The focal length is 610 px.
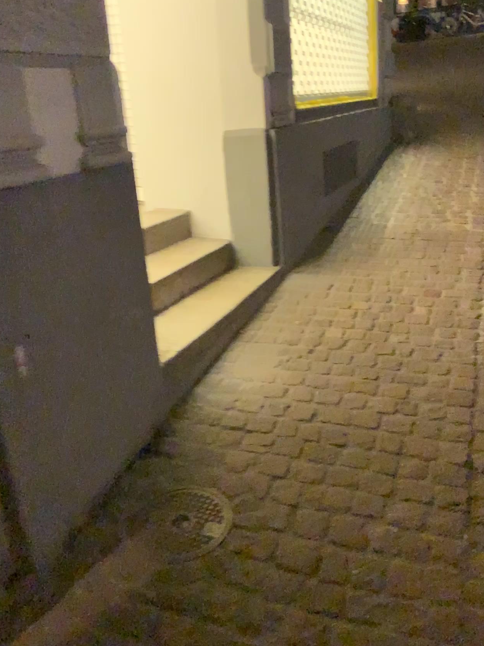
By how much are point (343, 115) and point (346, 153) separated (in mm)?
286

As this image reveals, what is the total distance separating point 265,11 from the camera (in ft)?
10.2

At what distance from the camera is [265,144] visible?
3.26m

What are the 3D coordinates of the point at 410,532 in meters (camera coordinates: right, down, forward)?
(0.46, 0.58, 1.70)

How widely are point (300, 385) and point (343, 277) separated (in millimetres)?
1118

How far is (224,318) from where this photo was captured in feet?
9.19

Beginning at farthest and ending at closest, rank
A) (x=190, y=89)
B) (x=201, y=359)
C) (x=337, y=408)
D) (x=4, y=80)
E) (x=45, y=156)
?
(x=190, y=89) > (x=201, y=359) > (x=337, y=408) > (x=45, y=156) > (x=4, y=80)

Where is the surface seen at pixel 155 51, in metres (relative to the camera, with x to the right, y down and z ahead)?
(-0.48, -1.51, 3.39)

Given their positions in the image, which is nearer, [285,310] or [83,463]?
[83,463]

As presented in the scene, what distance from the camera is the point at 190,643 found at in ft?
4.71

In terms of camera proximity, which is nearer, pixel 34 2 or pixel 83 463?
pixel 34 2

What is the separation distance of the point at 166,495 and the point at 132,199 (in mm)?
936

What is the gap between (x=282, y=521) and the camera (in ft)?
5.80

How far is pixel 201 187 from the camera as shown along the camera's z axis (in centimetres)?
355

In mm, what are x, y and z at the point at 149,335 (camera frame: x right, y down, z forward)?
(-321, 45, 2135)

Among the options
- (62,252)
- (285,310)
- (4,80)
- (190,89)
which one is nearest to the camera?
(4,80)

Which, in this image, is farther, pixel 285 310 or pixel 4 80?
pixel 285 310

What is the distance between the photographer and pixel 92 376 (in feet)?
5.99

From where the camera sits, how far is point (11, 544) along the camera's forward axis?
5.27ft

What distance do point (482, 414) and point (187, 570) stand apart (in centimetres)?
118

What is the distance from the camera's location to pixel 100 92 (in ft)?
5.72

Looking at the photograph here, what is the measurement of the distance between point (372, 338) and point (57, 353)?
1511 millimetres

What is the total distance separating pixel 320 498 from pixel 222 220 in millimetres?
2030
